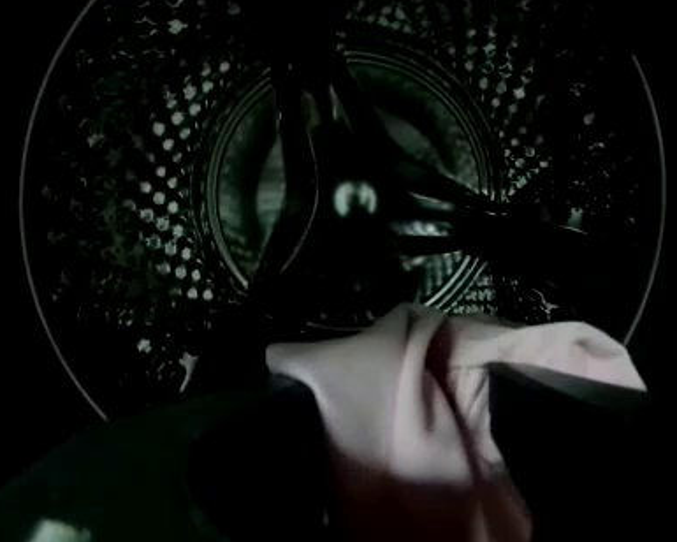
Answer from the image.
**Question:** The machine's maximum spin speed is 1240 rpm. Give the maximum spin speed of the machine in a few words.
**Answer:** 1240 rpm

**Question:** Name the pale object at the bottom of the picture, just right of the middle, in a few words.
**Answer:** A pale pink cloth.

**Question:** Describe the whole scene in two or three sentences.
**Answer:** The camera looks into the dark, round interior of what appears to be a washing machine, with a perforated metal surface and a dark three-armed shape in the middle. A pale pink piece of fabric is bunched up in the lower part of the view. The lighting is very dim, so much of the picture is black.

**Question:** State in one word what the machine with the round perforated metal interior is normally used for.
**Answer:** Laundry

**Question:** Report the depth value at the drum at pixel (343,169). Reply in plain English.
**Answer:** Roughly 16.8 inches from the viewpoint.

